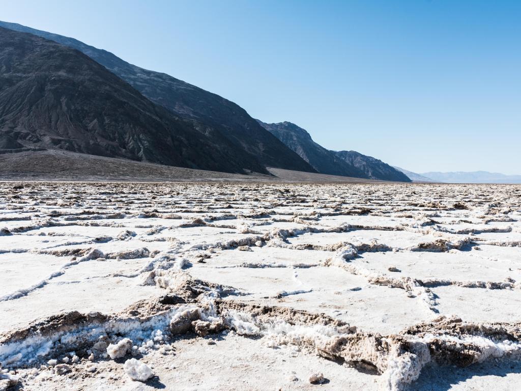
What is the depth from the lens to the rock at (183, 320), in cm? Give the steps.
Edge pixels: (169, 329), (201, 313)
Actual size across the line of sight ≈ 16.8 cm
Apparent size = √((201 - 169)² + (329 - 313)²) = 36 px
Focal length ≈ 390 px
Depth = focal length · actual size / apparent size = 390 · 16.8 / 36 = 182.0 cm
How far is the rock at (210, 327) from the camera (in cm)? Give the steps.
Edge pixels: (191, 325), (225, 328)
Actual size across the line of sight ≈ 15.7 cm
Apparent size = √((225 - 191)² + (328 - 325)²) = 34 px
Depth = focal length · actual size / apparent size = 390 · 15.7 / 34 = 180.1 cm
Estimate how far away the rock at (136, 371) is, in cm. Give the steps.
Edge pixels: (124, 370), (152, 370)
Actual size across the line of sight ≈ 10.6 cm
Apparent size = 152 - 124 = 28 px
Depth = focal length · actual size / apparent size = 390 · 10.6 / 28 = 147.6 cm
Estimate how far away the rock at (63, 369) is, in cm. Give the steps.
Edge pixels: (54, 369), (71, 369)
Actual size across the line of sight ≈ 6.3 cm
Apparent size = 71 - 54 = 17 px
Depth = focal length · actual size / apparent size = 390 · 6.3 / 17 = 144.5 cm
